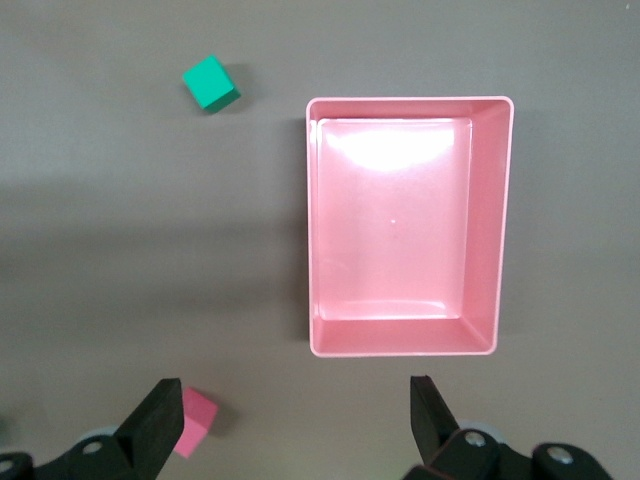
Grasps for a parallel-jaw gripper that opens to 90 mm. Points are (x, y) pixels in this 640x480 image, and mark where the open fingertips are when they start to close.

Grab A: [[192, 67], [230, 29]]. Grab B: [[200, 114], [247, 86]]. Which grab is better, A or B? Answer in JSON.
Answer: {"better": "B", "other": "finger_hits_object"}

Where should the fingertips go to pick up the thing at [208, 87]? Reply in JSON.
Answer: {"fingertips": [[193, 101], [237, 71]]}

